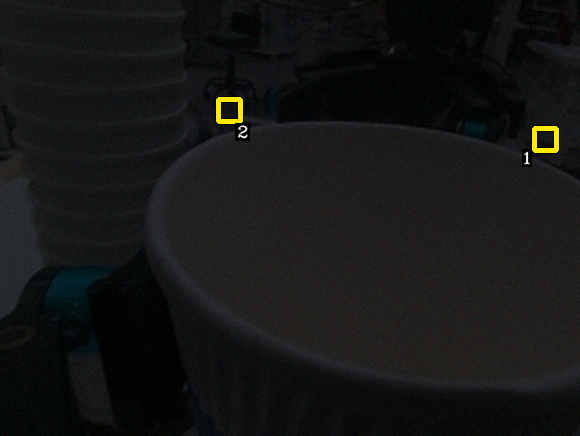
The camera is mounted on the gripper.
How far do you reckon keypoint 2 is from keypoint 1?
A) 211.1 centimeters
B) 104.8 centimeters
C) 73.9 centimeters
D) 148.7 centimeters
A) 211.1 centimeters
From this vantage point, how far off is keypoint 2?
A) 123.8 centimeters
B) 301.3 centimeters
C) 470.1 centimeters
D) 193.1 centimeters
B) 301.3 centimeters
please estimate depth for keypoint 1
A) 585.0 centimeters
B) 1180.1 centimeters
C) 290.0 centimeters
C) 290.0 centimeters
